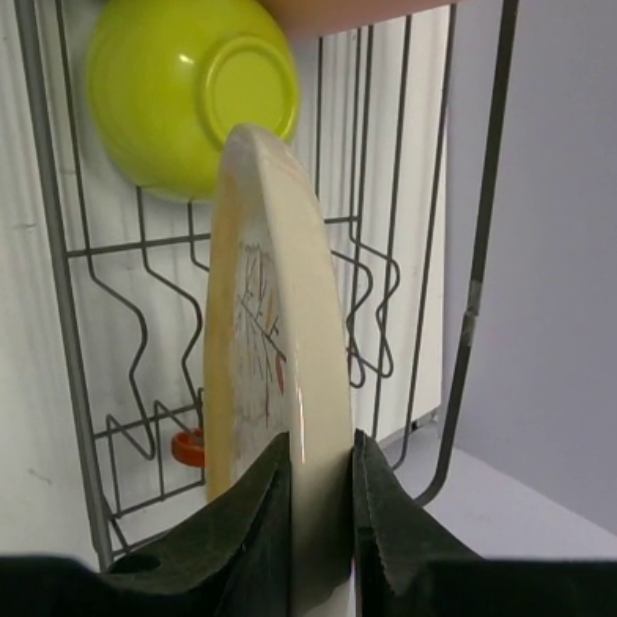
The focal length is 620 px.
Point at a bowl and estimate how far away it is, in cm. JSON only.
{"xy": [183, 68], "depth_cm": 27.1}
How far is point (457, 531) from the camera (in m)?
0.54
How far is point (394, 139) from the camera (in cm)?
45.6
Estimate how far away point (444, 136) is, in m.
0.49
